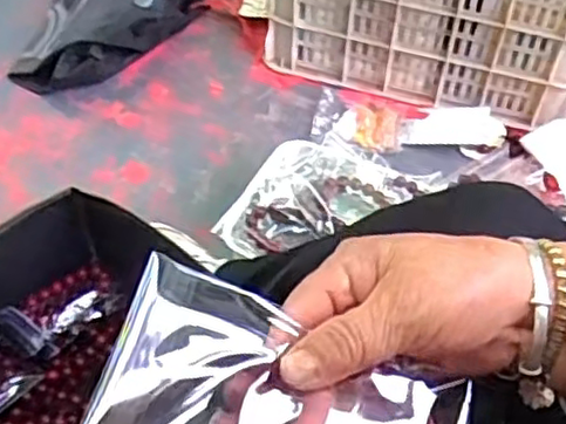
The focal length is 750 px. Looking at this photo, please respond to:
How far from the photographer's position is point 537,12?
0.983 m

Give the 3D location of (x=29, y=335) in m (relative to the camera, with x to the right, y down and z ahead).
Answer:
(-0.254, 0.122, 0.810)

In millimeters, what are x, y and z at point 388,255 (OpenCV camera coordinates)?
(45, 18, 319)

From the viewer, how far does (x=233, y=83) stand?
1.195 m

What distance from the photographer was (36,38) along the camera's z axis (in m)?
1.174

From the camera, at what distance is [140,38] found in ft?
3.714

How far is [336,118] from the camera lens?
111.6 centimetres

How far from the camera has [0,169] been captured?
1.044 metres

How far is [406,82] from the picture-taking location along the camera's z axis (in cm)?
115.0

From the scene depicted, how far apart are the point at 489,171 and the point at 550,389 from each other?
55.1cm

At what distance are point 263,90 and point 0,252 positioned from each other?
1.690ft

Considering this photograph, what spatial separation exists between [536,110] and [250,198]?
47.9cm

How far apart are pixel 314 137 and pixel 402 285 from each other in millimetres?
808

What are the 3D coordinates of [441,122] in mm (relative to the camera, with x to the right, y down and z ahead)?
(243, -138, 1129)

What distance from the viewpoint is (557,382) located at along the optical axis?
1.106 feet

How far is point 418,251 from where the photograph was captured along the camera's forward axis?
0.315 metres
